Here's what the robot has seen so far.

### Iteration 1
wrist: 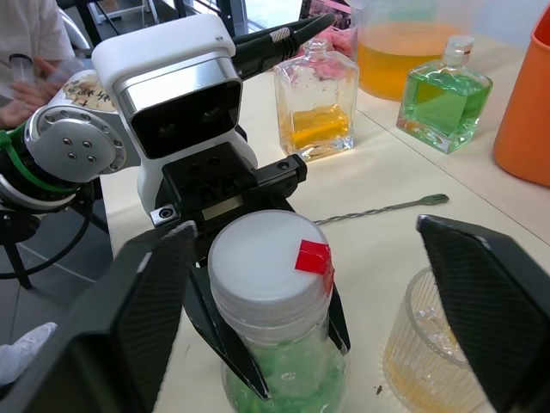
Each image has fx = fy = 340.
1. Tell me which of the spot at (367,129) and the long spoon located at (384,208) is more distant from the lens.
spot at (367,129)
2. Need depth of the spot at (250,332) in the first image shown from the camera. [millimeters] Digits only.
109
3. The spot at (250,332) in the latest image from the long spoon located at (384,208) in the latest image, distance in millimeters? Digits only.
292

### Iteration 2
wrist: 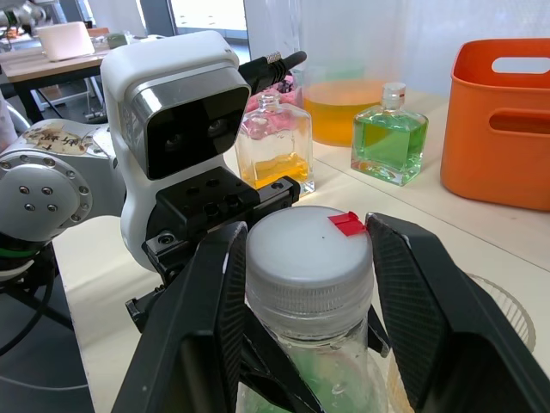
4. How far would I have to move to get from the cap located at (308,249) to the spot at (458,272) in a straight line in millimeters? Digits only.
41
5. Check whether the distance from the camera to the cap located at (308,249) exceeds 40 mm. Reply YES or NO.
YES.
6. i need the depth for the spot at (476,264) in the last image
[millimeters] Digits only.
331
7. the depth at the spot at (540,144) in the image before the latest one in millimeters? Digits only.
344

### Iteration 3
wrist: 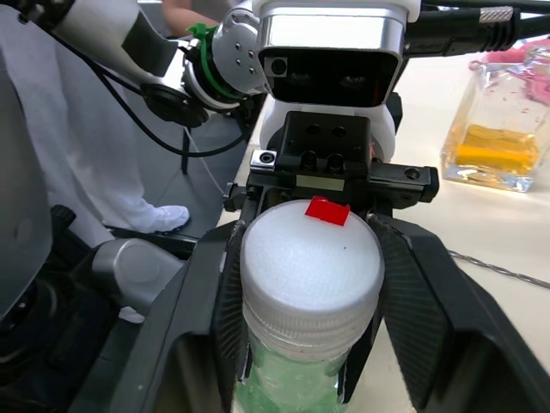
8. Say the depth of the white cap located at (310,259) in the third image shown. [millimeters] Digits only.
84
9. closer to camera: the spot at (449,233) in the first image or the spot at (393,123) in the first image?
spot at (449,233) in the first image
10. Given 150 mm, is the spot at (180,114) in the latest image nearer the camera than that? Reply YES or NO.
NO.
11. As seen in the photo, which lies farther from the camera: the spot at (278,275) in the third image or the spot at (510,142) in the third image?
spot at (510,142) in the third image
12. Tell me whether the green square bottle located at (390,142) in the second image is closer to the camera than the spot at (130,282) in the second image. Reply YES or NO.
NO.
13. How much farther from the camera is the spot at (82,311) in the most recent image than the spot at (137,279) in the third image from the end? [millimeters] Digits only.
304
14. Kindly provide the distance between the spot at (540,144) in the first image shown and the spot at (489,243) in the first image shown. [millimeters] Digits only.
364
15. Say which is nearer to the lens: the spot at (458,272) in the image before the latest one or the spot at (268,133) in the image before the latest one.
spot at (458,272) in the image before the latest one
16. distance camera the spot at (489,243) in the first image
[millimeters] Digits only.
73
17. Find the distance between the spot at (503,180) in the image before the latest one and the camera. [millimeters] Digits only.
378
